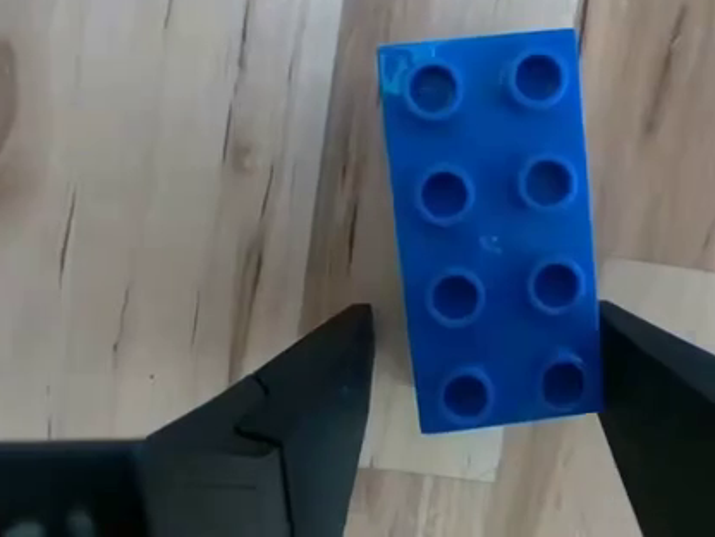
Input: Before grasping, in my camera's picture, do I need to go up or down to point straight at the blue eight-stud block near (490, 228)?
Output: up
